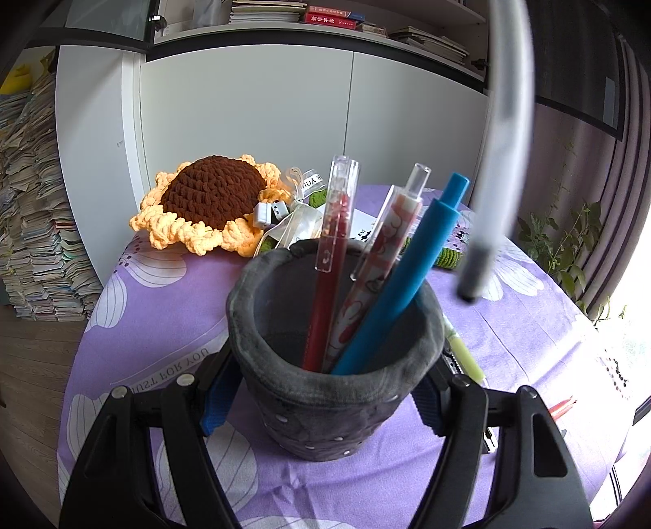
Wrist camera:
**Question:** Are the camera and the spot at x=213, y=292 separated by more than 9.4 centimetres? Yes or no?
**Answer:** Yes.

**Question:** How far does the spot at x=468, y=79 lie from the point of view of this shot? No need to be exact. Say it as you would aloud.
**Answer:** Fifty-four centimetres.

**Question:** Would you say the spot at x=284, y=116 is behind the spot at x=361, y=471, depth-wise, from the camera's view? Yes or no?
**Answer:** Yes.

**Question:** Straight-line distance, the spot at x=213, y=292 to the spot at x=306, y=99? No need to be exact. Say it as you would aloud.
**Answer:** Fifty-one centimetres.

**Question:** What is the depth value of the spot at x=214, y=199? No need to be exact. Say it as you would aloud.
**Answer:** Twenty-three centimetres.

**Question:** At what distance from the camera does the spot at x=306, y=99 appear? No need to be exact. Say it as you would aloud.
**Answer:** Forty-nine centimetres.

